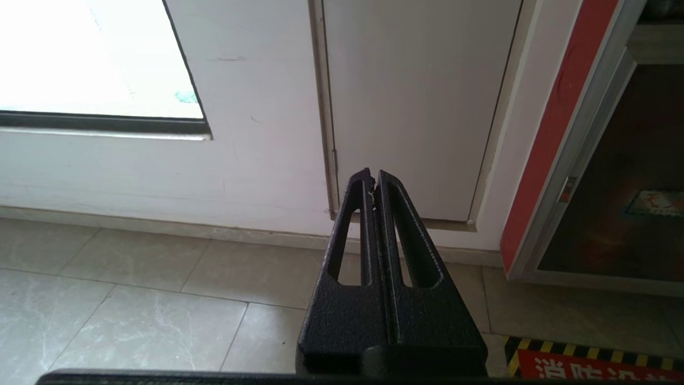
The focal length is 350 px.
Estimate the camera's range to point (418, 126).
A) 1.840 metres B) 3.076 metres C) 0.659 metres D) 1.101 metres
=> D) 1.101 metres
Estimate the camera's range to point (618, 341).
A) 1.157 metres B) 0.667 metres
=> A) 1.157 metres
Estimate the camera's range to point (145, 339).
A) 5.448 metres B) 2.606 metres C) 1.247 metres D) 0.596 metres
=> C) 1.247 metres
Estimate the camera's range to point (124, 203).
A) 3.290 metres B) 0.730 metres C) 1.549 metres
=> C) 1.549 metres
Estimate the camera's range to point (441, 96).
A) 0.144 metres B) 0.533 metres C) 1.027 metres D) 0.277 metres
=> C) 1.027 metres
